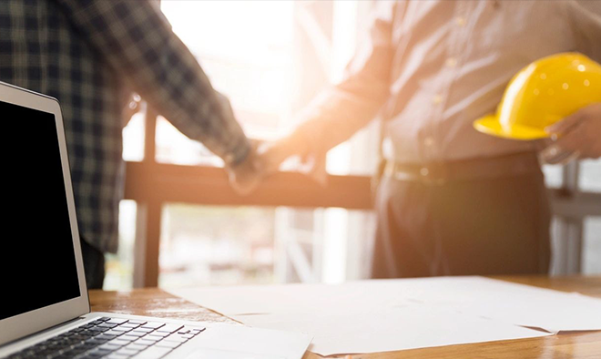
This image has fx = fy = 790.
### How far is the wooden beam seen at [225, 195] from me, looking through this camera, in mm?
2083 millimetres

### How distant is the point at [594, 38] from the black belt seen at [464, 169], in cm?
41 centimetres

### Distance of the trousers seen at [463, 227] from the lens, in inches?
73 inches

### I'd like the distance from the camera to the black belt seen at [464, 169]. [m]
1.83 metres

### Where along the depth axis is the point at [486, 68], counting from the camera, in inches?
70 inches

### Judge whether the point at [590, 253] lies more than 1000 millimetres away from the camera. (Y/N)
Y

